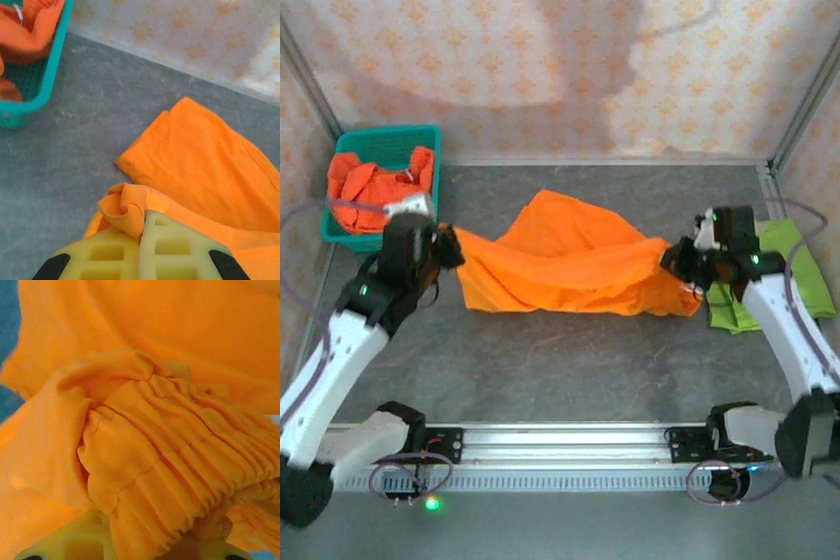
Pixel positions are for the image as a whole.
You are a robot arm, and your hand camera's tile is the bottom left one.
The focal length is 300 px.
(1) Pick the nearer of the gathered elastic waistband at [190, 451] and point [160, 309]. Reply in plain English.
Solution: Looking at the gathered elastic waistband at [190, 451] and point [160, 309], what sits nearer the lens is the gathered elastic waistband at [190, 451].
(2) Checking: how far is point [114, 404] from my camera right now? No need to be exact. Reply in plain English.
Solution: The camera sees point [114, 404] at a depth of 8 centimetres.
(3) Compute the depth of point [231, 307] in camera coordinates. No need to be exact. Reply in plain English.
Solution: From the lens, point [231, 307] is about 25 centimetres away.
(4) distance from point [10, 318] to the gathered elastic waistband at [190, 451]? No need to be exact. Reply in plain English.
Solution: Going straight from point [10, 318] to the gathered elastic waistband at [190, 451] covers 48 centimetres.
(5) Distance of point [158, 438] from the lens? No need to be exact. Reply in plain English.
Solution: Point [158, 438] is at a depth of 7 centimetres.
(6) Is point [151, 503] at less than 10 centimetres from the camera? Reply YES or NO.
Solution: YES.
